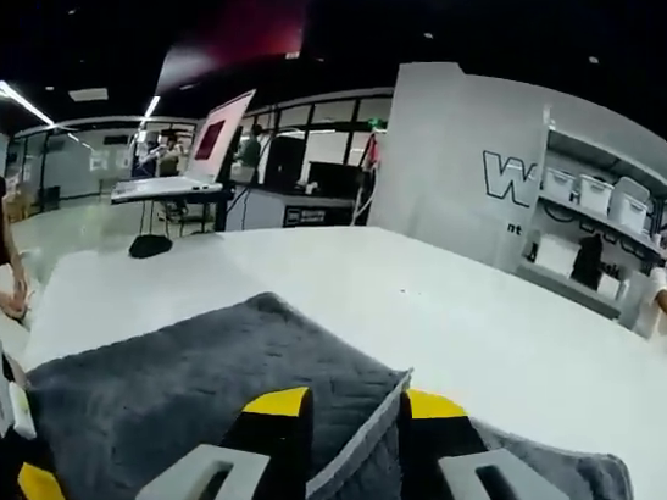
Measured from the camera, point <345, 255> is 24.0 in away.
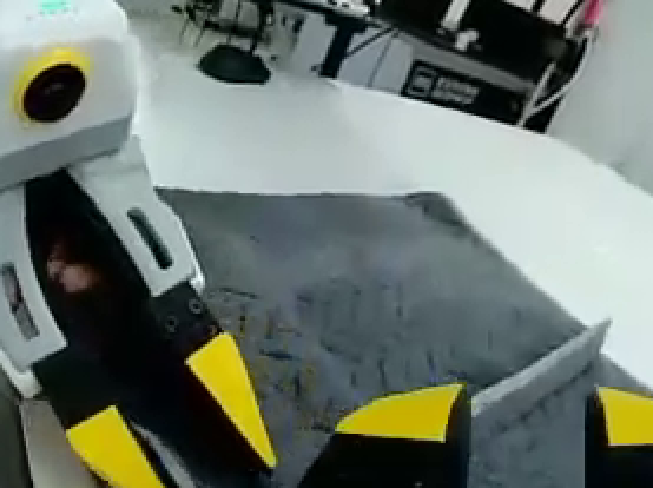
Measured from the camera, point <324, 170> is 17.9 in away.
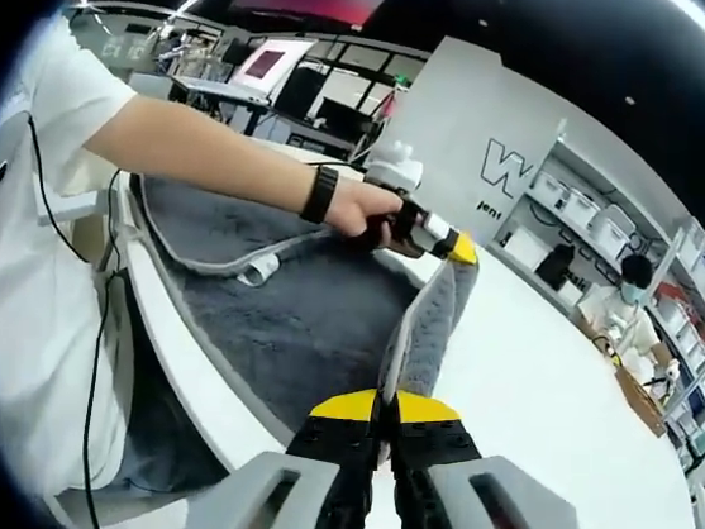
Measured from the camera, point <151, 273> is 6.9 in away.
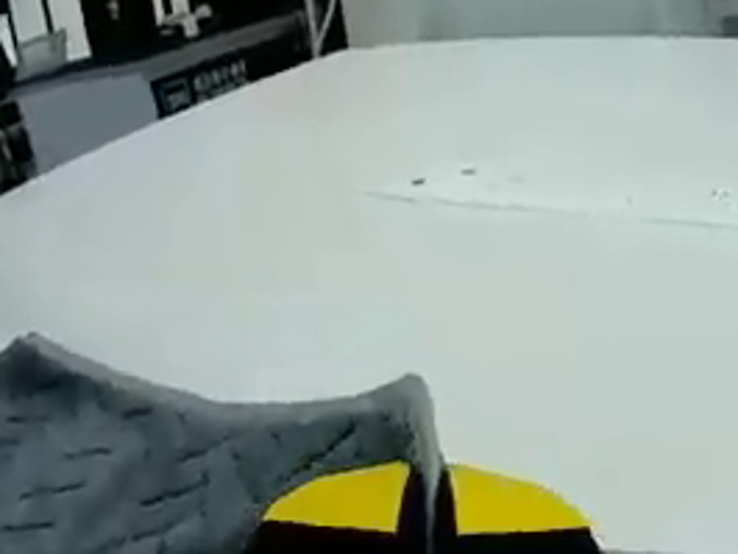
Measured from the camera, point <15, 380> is 8.3 in away.
